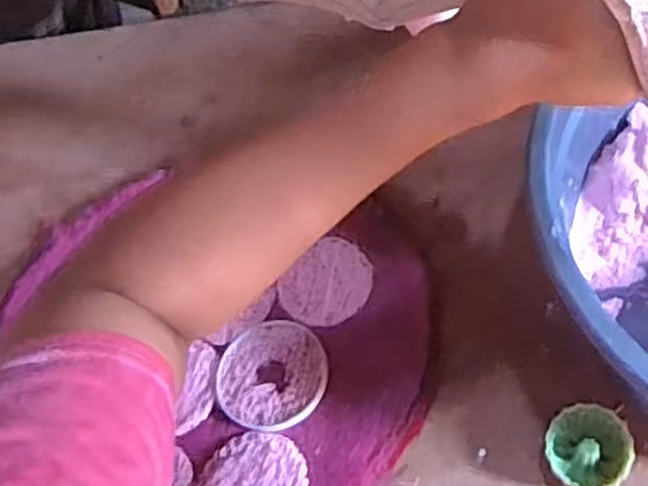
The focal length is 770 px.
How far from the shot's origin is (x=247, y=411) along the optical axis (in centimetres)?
63.9

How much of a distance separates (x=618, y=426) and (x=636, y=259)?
0.16m

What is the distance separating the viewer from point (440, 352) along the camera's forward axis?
63.5cm

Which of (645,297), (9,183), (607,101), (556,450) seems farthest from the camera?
(9,183)

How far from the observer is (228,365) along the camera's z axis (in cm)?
66.0

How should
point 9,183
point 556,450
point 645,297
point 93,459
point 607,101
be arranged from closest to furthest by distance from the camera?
point 93,459 → point 607,101 → point 556,450 → point 645,297 → point 9,183

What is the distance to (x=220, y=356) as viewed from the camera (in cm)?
66.8

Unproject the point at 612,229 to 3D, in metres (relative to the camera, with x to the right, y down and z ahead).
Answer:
(0.246, -0.010, 0.625)

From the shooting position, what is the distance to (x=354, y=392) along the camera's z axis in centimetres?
63.1

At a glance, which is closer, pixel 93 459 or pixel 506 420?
pixel 93 459

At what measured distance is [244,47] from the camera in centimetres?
85.7

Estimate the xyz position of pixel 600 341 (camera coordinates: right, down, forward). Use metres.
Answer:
(0.165, 0.060, 0.446)

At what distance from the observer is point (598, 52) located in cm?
33.3

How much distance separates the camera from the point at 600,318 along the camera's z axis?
0.45 meters

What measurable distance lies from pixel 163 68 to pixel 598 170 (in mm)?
489

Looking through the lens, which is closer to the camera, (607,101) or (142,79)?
(607,101)

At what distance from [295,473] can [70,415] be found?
32.6 centimetres

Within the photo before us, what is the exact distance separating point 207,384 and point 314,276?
12.2 cm

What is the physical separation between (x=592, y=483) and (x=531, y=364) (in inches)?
4.27

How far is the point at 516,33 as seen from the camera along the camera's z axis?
13.80 inches

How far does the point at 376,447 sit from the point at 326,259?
167 millimetres

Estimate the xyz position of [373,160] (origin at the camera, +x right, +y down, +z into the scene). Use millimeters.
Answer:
(24, -39, 365)
